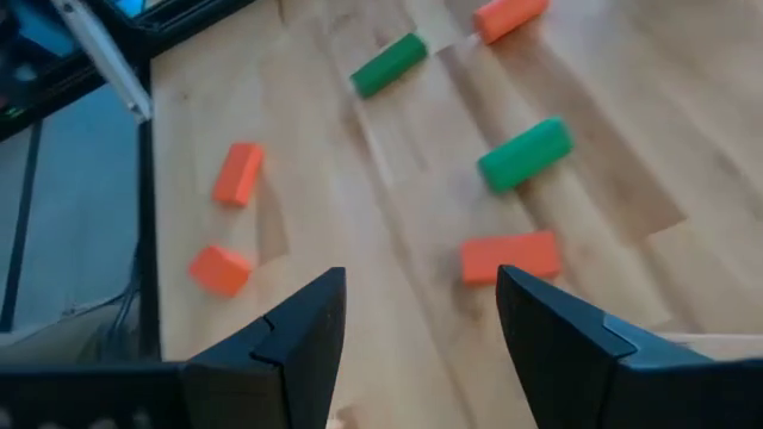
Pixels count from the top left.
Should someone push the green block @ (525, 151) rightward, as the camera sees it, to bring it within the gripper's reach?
no
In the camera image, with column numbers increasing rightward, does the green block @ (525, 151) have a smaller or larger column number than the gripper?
larger
